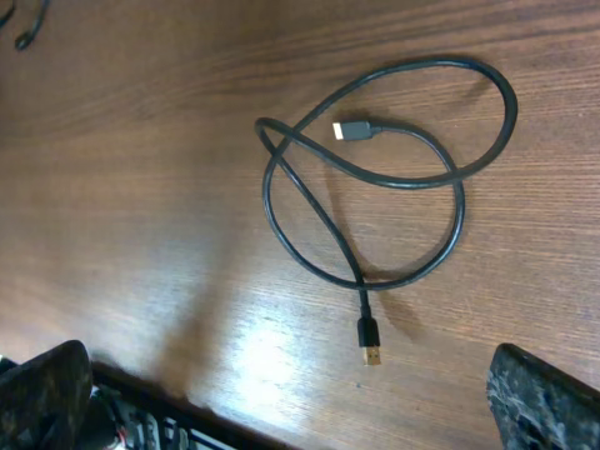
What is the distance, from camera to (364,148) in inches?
11.31

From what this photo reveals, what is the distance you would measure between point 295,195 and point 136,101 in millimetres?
219

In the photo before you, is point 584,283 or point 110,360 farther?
point 110,360

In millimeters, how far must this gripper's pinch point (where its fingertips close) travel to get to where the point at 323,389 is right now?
268

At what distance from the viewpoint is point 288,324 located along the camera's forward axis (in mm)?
351

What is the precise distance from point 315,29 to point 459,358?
25.0 centimetres

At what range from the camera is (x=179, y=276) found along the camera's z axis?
42.4 cm

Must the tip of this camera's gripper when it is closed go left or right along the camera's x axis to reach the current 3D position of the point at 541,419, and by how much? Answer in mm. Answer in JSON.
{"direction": "right", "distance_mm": 49}

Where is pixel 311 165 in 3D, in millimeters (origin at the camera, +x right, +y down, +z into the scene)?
(9, -46, 313)

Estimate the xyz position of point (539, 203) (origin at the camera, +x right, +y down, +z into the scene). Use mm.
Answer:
(136, -12, 233)

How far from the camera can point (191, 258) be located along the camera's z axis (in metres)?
0.408

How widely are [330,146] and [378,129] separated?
4.0 cm

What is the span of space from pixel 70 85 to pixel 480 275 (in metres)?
0.498

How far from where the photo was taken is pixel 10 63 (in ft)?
1.851

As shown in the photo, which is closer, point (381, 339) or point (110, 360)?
point (381, 339)

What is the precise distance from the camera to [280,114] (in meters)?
0.321

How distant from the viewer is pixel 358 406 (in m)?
0.325

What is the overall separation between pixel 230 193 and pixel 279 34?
0.453 ft

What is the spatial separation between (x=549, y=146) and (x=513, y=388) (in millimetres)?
184

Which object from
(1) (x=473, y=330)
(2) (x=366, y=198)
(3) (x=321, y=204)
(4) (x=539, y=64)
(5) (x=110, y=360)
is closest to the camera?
(4) (x=539, y=64)

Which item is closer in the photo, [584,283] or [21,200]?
[584,283]

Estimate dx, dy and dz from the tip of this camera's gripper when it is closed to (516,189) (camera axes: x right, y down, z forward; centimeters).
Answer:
(12.9, -5.5, 14.3)

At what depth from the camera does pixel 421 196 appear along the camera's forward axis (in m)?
0.270

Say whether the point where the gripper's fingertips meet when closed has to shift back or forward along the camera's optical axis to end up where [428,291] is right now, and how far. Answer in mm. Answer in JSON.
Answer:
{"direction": "forward", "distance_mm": 183}

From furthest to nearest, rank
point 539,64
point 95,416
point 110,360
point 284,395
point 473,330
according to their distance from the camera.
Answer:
point 110,360 > point 95,416 > point 284,395 > point 473,330 > point 539,64

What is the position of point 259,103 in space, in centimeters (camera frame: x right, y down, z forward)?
(-3.3, -10.0, 33.1)

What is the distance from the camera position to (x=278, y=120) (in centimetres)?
32.3
